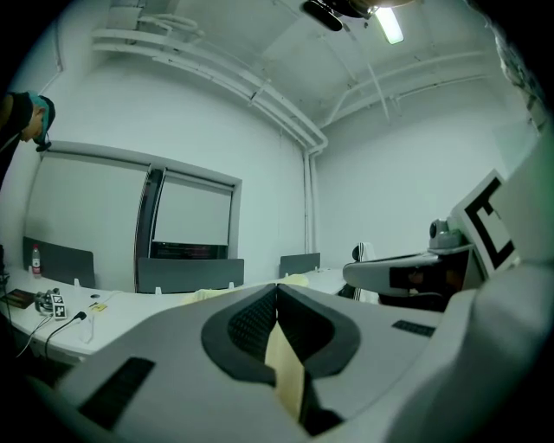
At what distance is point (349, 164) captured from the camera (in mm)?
1790

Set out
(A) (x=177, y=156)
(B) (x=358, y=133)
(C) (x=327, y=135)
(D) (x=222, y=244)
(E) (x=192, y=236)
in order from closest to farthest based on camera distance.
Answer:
1. (A) (x=177, y=156)
2. (E) (x=192, y=236)
3. (D) (x=222, y=244)
4. (B) (x=358, y=133)
5. (C) (x=327, y=135)

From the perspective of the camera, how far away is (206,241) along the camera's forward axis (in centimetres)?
113.7

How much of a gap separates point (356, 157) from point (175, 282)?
2.581 meters

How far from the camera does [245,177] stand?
1.296 meters

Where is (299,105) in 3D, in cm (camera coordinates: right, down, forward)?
(38.4, -202.8, 186.0)

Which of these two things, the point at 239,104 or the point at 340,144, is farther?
the point at 340,144

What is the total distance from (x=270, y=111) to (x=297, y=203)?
1313mm

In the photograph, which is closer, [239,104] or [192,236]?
[192,236]

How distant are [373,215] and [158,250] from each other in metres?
2.375

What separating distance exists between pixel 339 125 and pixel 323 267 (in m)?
2.510

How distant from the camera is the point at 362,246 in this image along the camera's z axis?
3.392 feet

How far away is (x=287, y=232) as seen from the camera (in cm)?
163.1

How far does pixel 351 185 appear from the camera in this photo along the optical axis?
1754 mm

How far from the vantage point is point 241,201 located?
4.046ft

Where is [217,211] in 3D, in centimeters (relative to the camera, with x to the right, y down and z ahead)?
(-59.8, -8.9, 124.2)

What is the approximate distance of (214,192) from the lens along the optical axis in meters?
1.233
